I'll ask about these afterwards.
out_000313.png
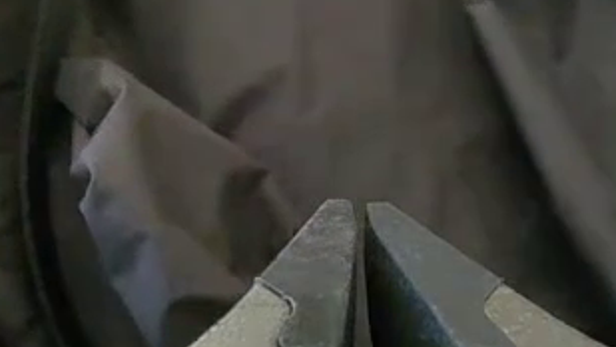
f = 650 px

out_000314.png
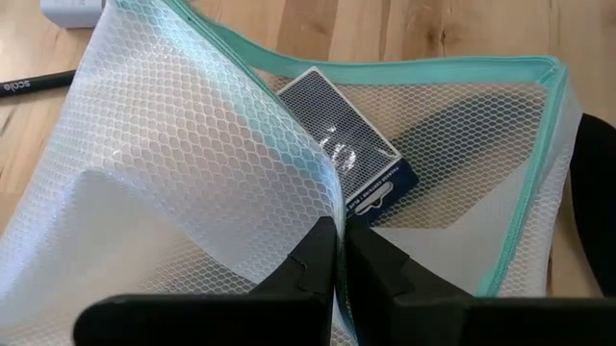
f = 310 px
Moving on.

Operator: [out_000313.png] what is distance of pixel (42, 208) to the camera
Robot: 196 millimetres
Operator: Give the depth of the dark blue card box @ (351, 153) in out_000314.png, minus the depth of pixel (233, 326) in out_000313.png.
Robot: 154 millimetres
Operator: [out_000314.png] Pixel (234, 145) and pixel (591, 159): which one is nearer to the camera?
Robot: pixel (234, 145)
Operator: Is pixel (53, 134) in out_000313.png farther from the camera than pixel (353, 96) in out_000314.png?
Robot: no
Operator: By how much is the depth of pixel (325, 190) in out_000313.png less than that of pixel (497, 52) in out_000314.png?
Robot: 43 millimetres
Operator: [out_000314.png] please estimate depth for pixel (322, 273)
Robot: 65 millimetres
